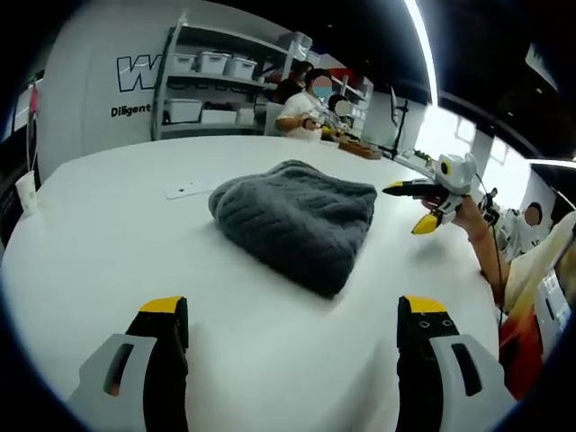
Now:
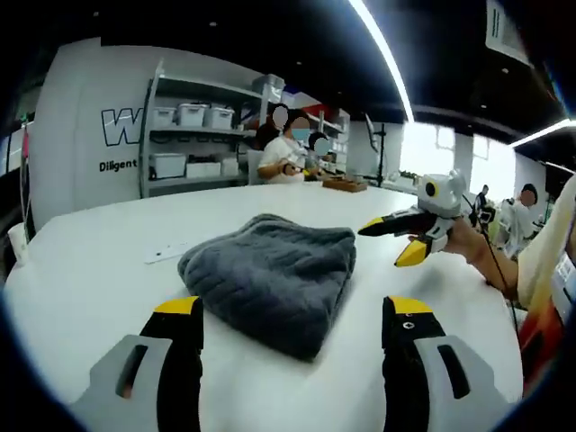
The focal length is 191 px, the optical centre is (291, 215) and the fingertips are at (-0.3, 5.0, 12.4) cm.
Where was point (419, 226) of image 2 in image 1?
[435, 194]
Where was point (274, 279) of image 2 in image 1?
[307, 218]
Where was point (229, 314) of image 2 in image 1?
[263, 244]
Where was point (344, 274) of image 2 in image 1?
[365, 225]
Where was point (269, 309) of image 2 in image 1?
[304, 243]
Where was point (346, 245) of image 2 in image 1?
[369, 200]
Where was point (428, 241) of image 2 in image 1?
[439, 216]
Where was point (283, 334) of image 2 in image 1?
[312, 268]
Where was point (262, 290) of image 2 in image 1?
[298, 225]
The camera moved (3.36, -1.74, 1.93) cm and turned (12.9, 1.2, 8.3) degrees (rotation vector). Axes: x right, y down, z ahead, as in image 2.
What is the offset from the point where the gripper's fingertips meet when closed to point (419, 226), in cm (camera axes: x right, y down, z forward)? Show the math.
Same point in image 1: (435, 194)
Lens distortion: too large to triangulate
Depth ~ 24.7 cm
Right of the camera ~ 19.7 cm
Down from the camera ~ 1.6 cm
From the fingertips = (right, down, depth) - fingertips = (19.7, 1.6, 24.7) - (-0.3, 5.0, 12.4) = (20.0, -3.4, 12.3) cm
If I closed now, would that point be between the fingertips? no
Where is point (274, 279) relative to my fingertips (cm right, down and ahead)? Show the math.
Same point in image 1: (307, 218)
Lens distortion: small
Corrected for the turn = (307, 218) rotated by (-12.9, -1.2, -8.3) degrees = (307, 260)
Shift in x = 307 - 274 = 33 px
Pixels from centre = 307 - 291 = 16 px
Depth = (focal length * move right - pixels from centre * move ahead) / shift = (191 * 3.36 - 16 * 1.93) / 33 = (641.76 - 30.88) / 33 = 610.88 / 33 = 18.5 cm
Right of the camera ~ -1.7 cm
Down from the camera ~ 6.4 cm
From the fingertips = (right, down, depth) - fingertips = (-1.7, 6.4, 18.5) - (-0.3, 5.0, 12.4) = (-1.4, 1.4, 6.1) cm
If I closed now, would that point be between the fingertips? no
